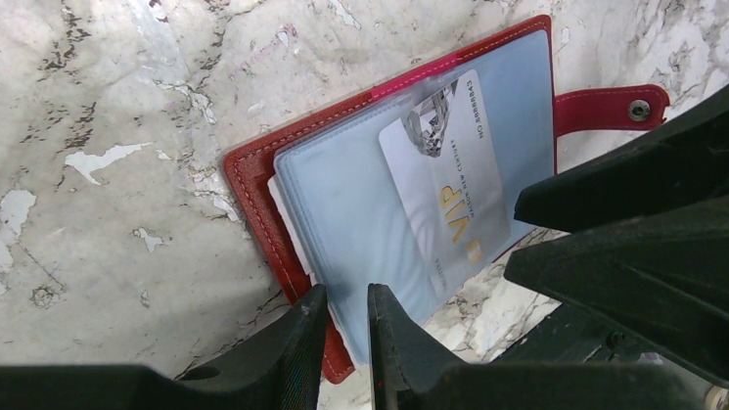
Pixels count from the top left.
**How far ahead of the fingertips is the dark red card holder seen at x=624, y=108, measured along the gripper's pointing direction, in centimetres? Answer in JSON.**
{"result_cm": 9.1}

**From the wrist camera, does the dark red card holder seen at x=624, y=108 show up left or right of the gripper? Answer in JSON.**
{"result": "right"}

